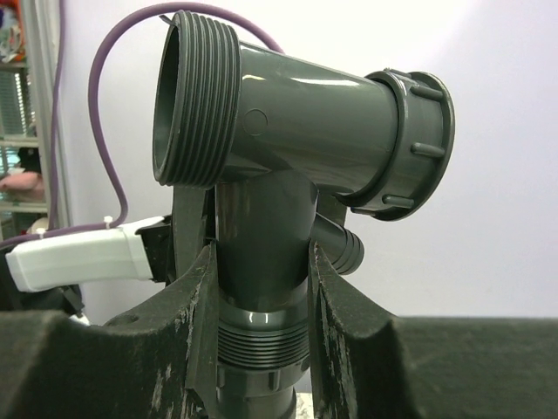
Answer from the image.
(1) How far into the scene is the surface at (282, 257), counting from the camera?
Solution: Approximately 5.0 in
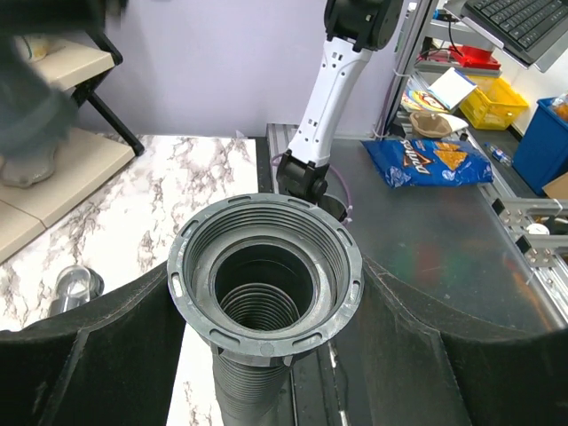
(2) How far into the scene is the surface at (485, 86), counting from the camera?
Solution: Approximately 98.1 in
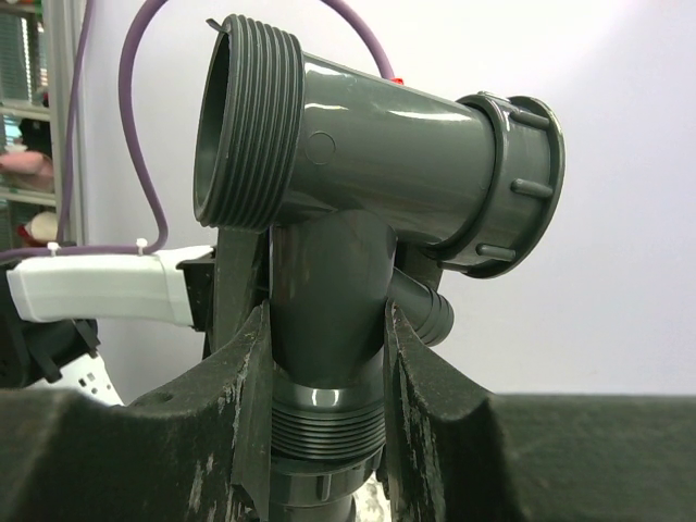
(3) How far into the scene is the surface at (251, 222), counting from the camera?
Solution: Approximately 4.4 in
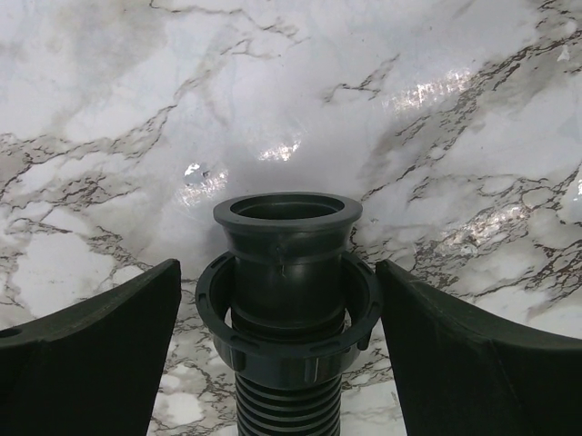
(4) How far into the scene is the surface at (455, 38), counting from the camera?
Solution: Approximately 5.5 in
